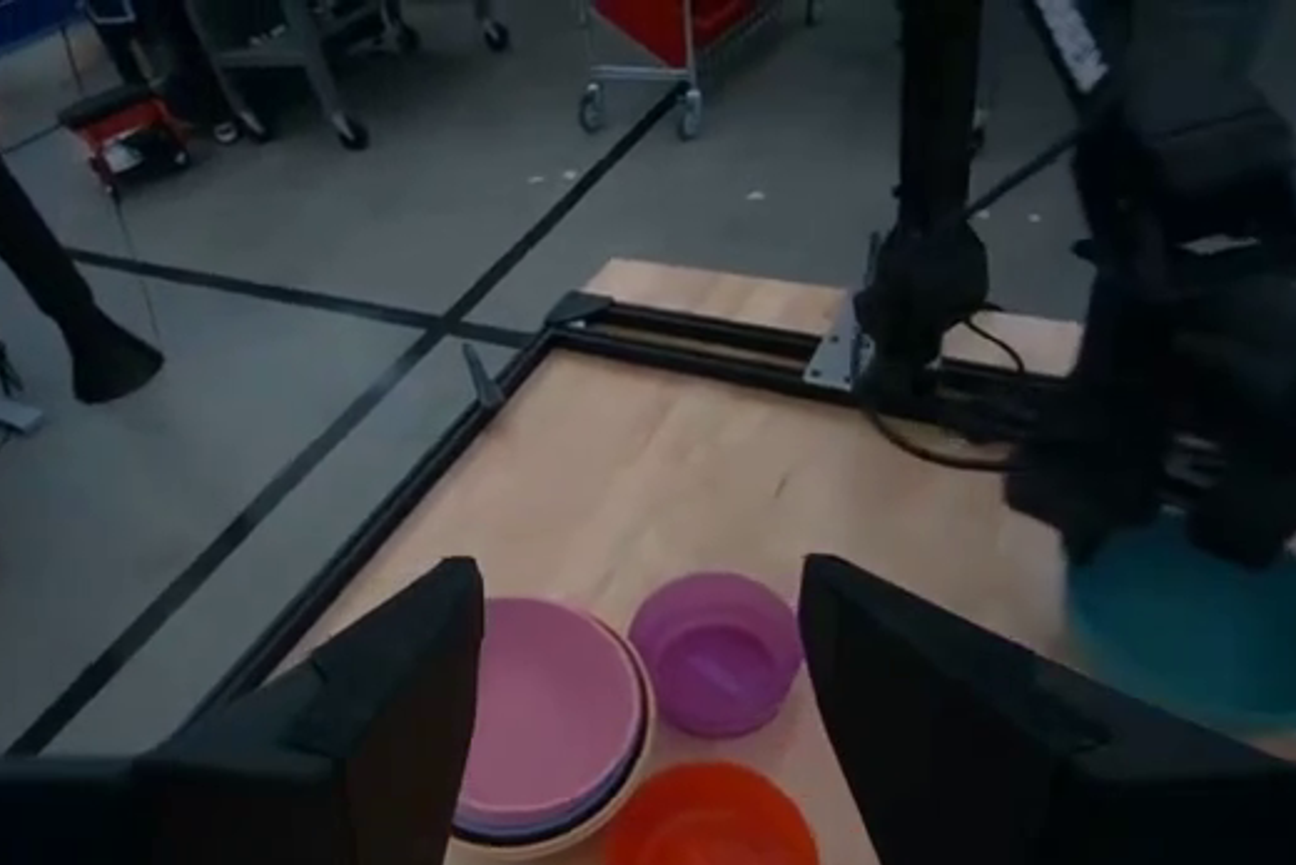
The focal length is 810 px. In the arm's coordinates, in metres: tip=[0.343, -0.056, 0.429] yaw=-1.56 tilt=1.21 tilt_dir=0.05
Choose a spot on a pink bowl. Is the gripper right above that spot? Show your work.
Pink bowl: pixel (537, 724)
Spot straight below the gripper: below the image
Error right in the image ≈ -0.074 m
Error up in the image ≈ 0.186 m
Image right, in the arm's axes = (cos(yaw), sin(yaw)) = (cos(-1.56), sin(-1.56)) = (0.011, -1.000)
Image up, in the arm's axes = (-sin(yaw), cos(yaw)) = (1.000, 0.011)
Move = error right * image right + error up * image up = -0.074 * (0.011, -1.000) + 0.186 * (1.000, 0.011) = (0.185, 0.076) m
Target = tip + move = (0.343, -0.056) + (0.185, 0.076) = (0.528, 0.020) m
Distance to move = sqrt(0.185^2 + 0.076^2) = 0.200 m
Lined up (within 0.02 m)? 0.200 >= 0.02, so no
